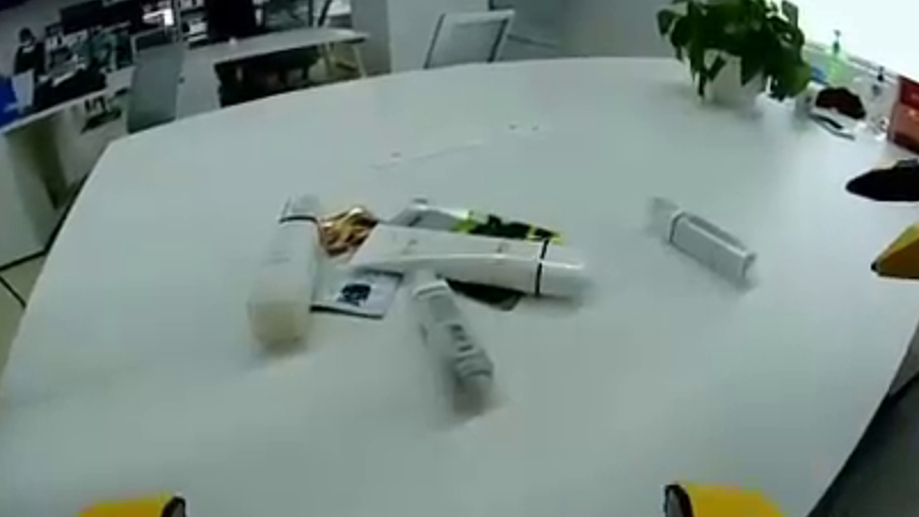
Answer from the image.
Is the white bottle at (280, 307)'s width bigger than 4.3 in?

Nope

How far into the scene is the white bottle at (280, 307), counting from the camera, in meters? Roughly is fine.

0.32 m

